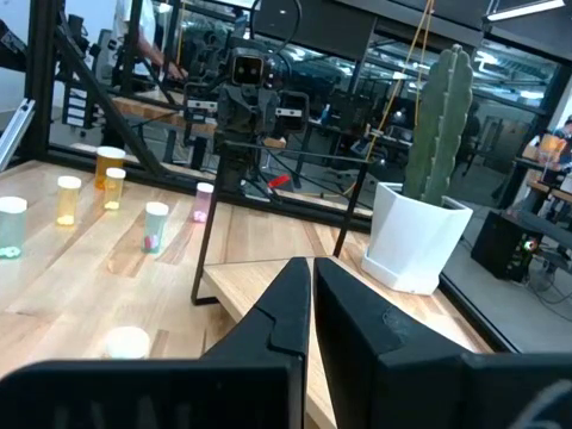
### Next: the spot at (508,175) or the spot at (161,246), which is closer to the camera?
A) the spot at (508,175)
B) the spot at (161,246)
B

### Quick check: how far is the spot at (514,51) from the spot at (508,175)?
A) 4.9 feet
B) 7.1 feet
A

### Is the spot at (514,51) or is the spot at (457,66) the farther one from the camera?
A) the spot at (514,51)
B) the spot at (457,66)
A

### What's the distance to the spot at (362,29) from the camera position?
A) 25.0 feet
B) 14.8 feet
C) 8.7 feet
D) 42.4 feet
B

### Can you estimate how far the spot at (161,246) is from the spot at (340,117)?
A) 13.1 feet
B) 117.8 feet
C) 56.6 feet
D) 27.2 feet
A

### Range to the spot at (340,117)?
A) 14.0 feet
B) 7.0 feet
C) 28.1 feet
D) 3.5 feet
A

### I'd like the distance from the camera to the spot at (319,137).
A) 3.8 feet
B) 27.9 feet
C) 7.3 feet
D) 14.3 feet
D

